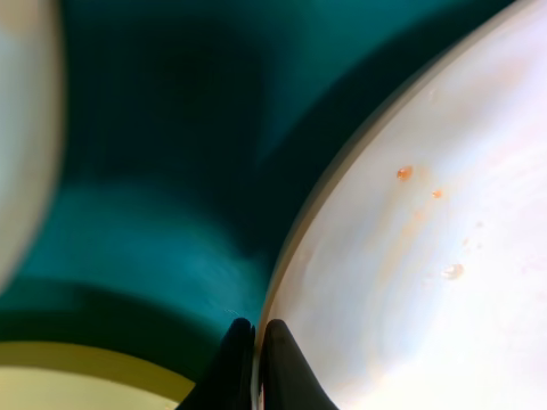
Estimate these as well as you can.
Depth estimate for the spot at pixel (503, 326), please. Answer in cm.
about 11.5 cm
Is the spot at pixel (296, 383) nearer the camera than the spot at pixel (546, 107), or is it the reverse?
the spot at pixel (296, 383)
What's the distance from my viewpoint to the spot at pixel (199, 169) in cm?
about 9.6 cm
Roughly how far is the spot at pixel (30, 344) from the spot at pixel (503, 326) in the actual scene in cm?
about 14.7 cm
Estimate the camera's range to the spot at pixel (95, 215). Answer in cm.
about 9.9 cm
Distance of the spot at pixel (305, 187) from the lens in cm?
about 9.4 cm
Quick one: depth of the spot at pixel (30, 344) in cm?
about 11.3 cm
